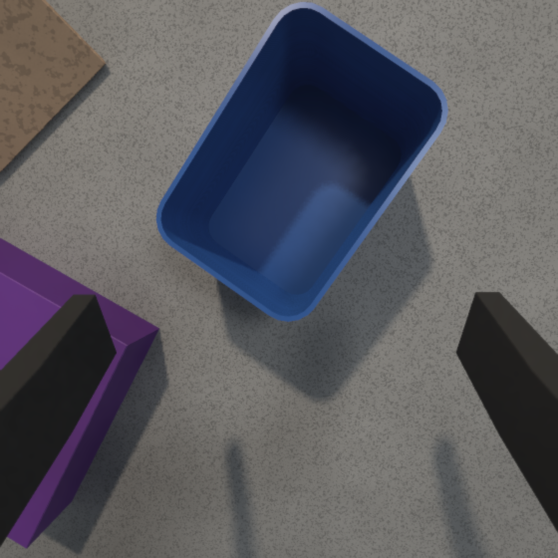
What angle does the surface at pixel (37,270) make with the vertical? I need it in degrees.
Approx. 0 deg
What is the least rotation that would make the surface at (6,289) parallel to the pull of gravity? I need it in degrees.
Approx. 90 deg
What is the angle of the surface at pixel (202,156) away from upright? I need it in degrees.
Approx. 0 deg
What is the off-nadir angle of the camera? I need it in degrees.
Approx. 8 deg
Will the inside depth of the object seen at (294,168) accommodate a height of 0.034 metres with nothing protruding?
Yes
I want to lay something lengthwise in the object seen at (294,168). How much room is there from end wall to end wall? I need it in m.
Approx. 0.102 metres
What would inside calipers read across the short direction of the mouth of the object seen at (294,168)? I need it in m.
Approx. 0.071 metres
